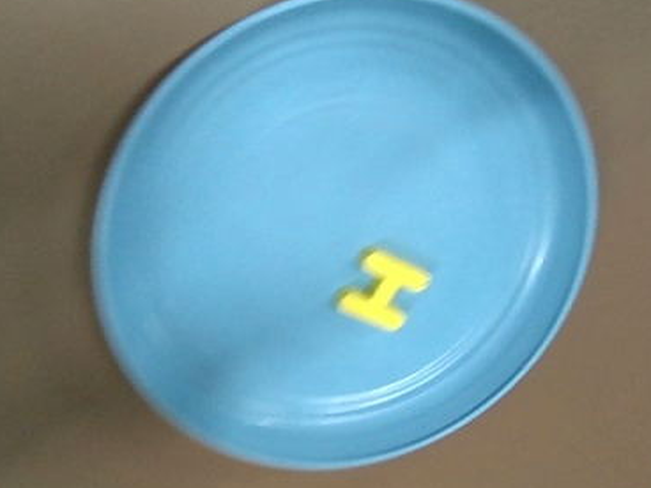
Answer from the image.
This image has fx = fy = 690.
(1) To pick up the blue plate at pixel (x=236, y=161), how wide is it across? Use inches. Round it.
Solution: around 8 in
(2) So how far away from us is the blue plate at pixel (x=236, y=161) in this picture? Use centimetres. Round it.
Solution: around 25 cm
